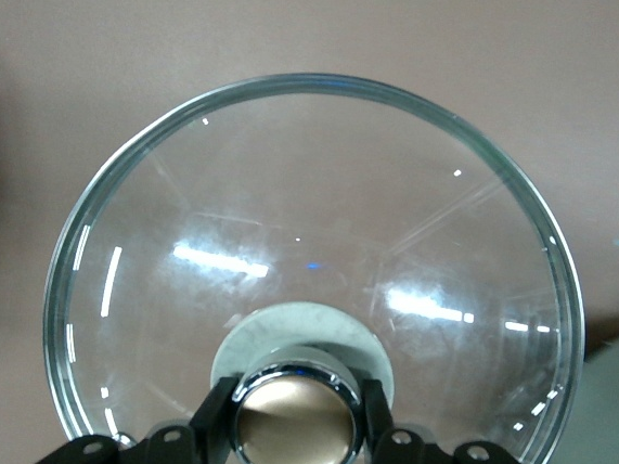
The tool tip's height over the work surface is 285 mm.
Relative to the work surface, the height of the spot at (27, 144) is 0 mm.
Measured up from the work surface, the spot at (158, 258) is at 232 mm.
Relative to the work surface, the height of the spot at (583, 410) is 63 mm.
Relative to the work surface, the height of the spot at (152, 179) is 236 mm.
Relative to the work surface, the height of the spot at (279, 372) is 305 mm.
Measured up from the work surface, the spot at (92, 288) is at 250 mm.
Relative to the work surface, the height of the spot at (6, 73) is 0 mm.
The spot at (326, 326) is 277 mm above the work surface.
